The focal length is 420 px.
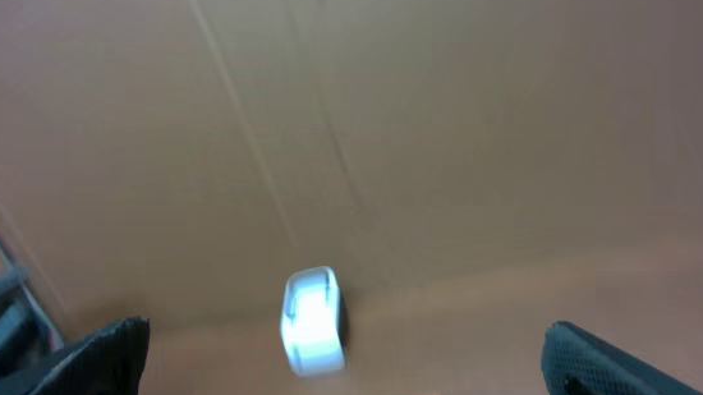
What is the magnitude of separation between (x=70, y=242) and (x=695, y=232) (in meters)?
1.149

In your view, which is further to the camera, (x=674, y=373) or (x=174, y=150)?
(x=174, y=150)

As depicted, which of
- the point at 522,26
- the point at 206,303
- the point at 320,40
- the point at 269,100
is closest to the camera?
the point at 522,26

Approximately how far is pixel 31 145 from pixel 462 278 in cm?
87.2

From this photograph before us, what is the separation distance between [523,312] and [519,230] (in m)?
0.131

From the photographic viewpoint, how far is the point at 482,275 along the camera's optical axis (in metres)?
0.708

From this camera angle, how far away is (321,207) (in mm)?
726

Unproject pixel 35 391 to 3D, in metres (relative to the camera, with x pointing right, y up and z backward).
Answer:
(-0.048, -0.030, -0.063)

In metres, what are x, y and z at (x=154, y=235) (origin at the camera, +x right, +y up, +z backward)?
(-0.396, -0.077, -0.827)

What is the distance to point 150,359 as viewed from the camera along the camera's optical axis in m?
0.861

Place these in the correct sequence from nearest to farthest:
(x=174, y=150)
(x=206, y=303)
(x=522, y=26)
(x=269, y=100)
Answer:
(x=522, y=26)
(x=269, y=100)
(x=174, y=150)
(x=206, y=303)

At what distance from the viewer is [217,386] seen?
697mm

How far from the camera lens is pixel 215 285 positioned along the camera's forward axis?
0.837m

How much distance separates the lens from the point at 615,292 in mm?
579

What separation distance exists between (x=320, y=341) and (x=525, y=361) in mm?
284

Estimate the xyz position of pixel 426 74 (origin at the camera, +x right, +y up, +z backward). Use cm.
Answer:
(11.1, 18.3, -61.4)

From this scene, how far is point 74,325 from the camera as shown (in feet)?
3.188

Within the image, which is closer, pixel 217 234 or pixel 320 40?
pixel 320 40

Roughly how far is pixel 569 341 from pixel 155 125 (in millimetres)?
780

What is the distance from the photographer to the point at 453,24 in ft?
1.912

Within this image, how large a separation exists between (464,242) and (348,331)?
0.805 ft

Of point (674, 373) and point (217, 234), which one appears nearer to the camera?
point (674, 373)

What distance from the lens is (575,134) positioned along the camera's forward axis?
0.602 m
